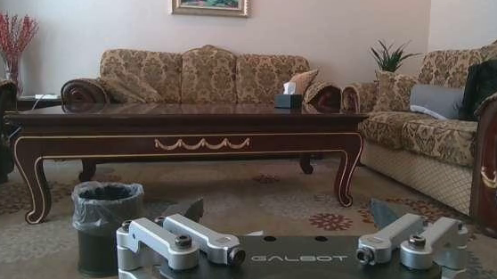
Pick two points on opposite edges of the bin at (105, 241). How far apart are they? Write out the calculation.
True size ~ 34.2 cm
Edges: (104, 276), (108, 181)
Size in the image = sqrt((108 - 104)**2 + (276 - 181)**2) = 95 px
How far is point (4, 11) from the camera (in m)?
3.26
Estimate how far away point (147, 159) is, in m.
2.61
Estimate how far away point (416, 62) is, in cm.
402.7
